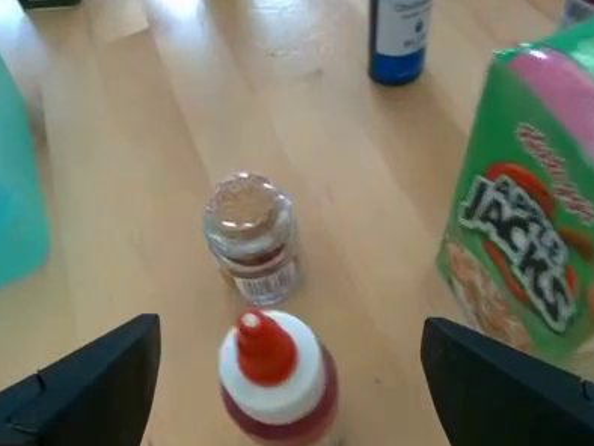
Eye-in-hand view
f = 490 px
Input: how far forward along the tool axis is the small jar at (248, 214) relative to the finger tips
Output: Roughly 9.4 centimetres.
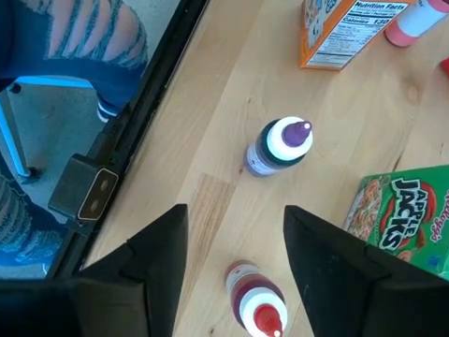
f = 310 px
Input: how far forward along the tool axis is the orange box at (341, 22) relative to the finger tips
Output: Roughly 15.4 centimetres.
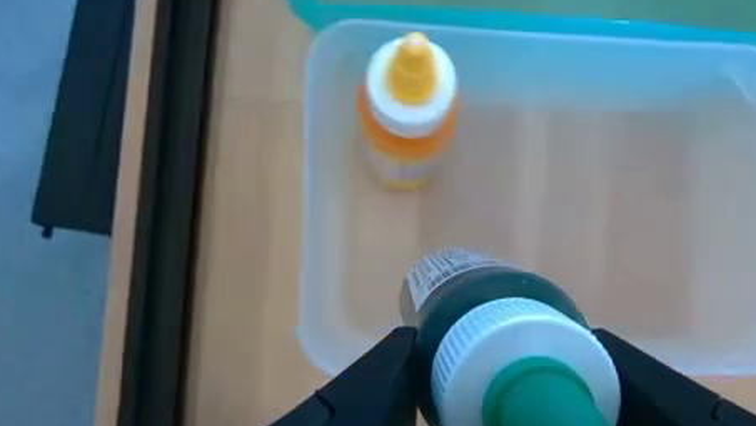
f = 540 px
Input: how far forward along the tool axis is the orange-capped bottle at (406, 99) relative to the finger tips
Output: Roughly 6.7 centimetres.
